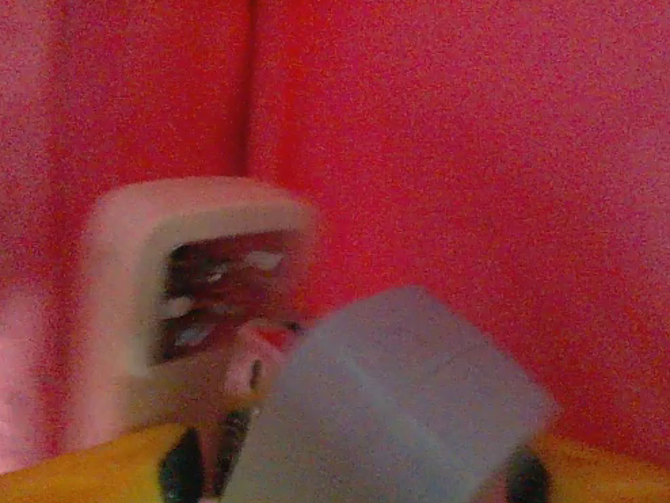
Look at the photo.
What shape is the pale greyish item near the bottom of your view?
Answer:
It is boxy, with flat faces and straight edges.
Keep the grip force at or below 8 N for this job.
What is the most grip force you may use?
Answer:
You may use at most 8 N of grip force.
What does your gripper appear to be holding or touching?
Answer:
Apparently a pale greyish boxy item
Is pixel (419, 438) nearer the camera than pixel (156, 396), or is it the reverse?
Answer:
pixel (419, 438)
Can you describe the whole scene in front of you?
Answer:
The view is blurry and grainy, with a red surface filling the background. A beige object with a dark, rounded opening or panel stands on the left, and a pale greyish boxy item is in front of it. Yellow gripper fingers with dark patches reach in from the bottom corners.
Along the camera's optical axis, how much farther is pixel (166, 393) than pixel (64, 481)? Give it in inches. A rough figure will do.
Answer:
1
